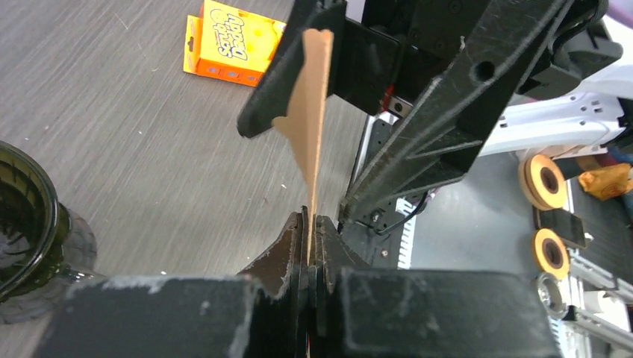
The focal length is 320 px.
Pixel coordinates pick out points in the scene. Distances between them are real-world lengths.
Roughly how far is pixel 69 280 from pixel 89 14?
0.35 m

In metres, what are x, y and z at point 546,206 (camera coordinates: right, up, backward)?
(0.488, -0.058, -0.677)

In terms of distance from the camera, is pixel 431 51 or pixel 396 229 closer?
pixel 431 51

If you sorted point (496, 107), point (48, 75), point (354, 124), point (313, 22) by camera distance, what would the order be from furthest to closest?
point (354, 124)
point (48, 75)
point (313, 22)
point (496, 107)

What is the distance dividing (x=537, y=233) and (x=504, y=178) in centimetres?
12.7

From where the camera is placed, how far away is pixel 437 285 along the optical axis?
0.110ft

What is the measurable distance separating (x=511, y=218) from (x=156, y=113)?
2.222 feet

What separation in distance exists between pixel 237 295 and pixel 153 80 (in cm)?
46.8

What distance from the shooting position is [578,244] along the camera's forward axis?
0.70 metres

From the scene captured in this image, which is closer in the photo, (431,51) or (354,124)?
(431,51)

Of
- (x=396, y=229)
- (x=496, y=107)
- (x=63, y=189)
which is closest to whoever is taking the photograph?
(x=496, y=107)

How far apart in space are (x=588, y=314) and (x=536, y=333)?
0.83 meters

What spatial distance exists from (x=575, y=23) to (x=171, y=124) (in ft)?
1.35

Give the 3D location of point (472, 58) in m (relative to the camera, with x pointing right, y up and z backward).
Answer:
(0.062, 0.048, -0.127)

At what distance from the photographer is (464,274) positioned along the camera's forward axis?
3.4cm

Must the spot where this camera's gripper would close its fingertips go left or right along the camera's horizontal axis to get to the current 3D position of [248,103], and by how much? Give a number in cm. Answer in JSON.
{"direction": "left", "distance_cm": 3.3}

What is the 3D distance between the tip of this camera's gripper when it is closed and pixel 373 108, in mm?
94

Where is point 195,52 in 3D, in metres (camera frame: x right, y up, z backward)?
(-0.171, 0.179, -0.452)

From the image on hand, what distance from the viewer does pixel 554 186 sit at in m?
0.70

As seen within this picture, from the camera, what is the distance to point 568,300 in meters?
0.64

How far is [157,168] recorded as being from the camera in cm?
39.2

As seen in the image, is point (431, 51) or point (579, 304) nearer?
point (431, 51)

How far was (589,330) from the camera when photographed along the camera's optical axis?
0.63 metres

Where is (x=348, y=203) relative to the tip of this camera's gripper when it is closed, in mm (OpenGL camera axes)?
(17, 8, 13)

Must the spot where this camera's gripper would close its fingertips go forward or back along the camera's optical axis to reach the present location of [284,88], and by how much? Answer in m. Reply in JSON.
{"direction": "forward", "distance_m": 0.027}

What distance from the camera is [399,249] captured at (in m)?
0.51

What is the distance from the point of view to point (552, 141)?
0.40 metres
